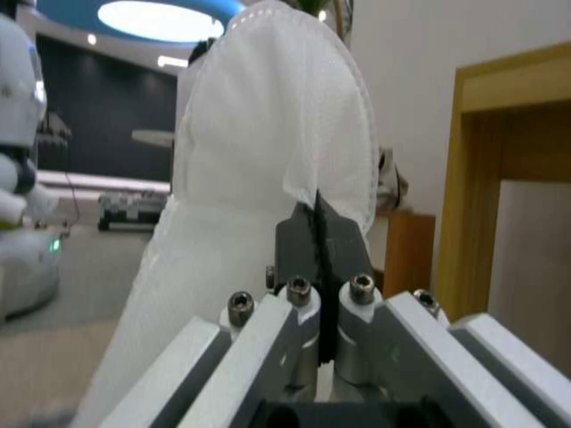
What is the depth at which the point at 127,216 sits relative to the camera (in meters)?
2.814

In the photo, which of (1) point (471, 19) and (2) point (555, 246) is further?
(1) point (471, 19)

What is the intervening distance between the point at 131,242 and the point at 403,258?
2.213m

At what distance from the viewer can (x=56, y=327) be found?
3.603 ft

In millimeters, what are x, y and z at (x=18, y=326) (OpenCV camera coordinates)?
(-1006, 316, 1085)

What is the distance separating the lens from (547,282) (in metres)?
1.038

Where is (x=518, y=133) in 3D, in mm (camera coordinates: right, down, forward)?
(835, -218, 1033)

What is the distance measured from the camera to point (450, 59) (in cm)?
133.5

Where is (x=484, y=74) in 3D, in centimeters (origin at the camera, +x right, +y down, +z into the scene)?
(56.9, -30.2, 82.4)

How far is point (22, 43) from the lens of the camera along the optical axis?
115.7 cm

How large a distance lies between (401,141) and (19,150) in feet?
5.777

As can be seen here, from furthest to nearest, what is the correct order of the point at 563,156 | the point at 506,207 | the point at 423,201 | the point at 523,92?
the point at 423,201, the point at 506,207, the point at 563,156, the point at 523,92

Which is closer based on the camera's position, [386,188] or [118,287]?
[386,188]

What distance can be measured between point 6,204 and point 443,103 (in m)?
1.834

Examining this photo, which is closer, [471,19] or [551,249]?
[551,249]

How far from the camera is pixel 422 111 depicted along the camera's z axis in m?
1.446

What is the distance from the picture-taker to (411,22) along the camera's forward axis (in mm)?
1490

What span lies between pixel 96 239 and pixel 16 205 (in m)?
1.483

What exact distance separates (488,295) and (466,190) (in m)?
0.376

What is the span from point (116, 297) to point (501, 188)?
1745 millimetres

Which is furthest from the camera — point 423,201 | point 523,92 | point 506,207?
point 423,201

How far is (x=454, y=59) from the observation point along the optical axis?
51.98 inches

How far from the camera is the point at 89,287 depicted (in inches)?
57.95
